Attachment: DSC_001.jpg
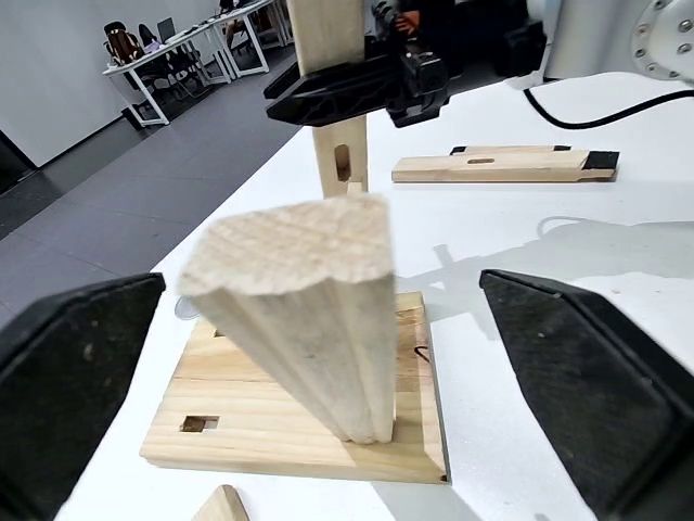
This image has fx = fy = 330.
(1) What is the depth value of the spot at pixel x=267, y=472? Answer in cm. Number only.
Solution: 24.1
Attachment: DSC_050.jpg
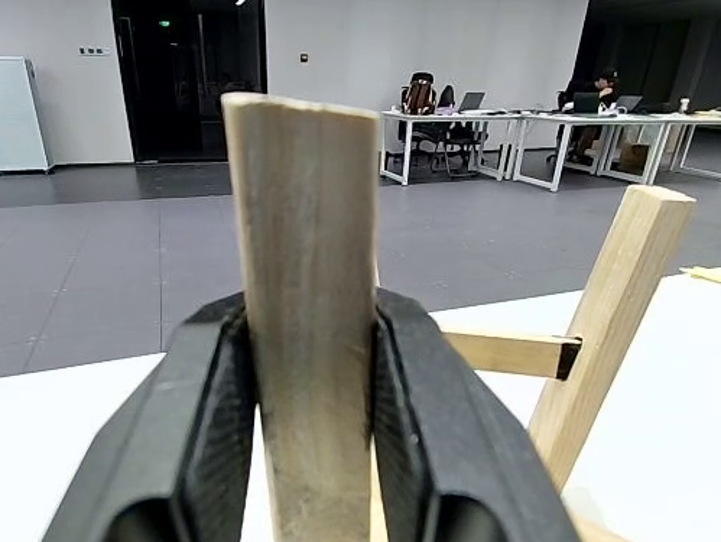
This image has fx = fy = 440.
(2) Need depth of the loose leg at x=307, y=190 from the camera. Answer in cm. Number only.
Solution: 7.2
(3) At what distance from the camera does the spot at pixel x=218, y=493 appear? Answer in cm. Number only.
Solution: 6.2
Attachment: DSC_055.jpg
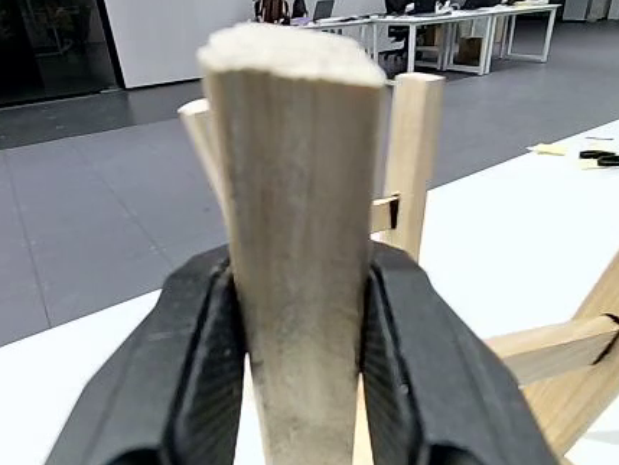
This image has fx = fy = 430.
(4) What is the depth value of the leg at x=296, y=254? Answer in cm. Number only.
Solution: 7.0
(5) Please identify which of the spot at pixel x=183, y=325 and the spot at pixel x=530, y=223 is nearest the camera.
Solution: spot at pixel x=183, y=325
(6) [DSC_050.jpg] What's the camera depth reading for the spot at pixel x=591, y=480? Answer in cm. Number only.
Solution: 32.3
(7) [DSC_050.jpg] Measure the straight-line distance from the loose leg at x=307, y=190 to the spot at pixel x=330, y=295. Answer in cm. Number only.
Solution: 1.8
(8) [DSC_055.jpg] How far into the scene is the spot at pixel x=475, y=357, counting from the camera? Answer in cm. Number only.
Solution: 6.2
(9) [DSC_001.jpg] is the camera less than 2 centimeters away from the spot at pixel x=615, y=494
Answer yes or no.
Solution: No
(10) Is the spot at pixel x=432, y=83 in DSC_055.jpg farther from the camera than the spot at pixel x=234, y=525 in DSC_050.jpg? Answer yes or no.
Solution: Yes
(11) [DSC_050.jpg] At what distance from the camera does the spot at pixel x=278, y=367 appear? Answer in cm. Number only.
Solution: 7.9
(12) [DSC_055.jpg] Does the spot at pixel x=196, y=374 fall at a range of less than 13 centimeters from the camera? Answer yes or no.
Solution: Yes
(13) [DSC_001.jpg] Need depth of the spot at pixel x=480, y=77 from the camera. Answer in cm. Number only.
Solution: 18.7
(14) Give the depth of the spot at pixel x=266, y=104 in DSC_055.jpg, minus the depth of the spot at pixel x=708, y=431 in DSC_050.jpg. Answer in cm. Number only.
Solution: -31.6
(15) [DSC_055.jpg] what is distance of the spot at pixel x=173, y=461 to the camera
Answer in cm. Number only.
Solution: 5.7
